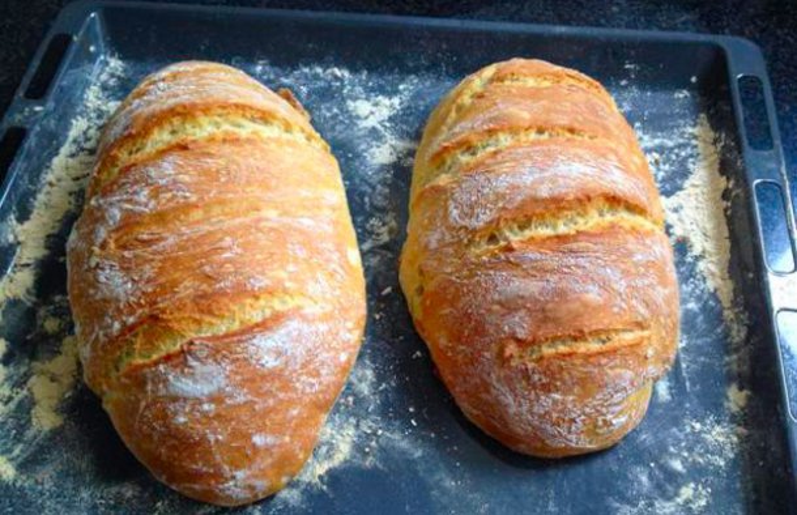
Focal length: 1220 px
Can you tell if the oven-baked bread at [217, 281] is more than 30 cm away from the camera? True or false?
True.
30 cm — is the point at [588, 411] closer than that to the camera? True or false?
False.
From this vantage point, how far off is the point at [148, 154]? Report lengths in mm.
Maybe 729 mm.
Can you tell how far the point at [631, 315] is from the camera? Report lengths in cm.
That's 69.9 cm.
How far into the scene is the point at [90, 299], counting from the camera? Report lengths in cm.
Around 70.0 cm.
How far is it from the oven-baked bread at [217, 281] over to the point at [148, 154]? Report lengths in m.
About 0.101 m, straight-line.
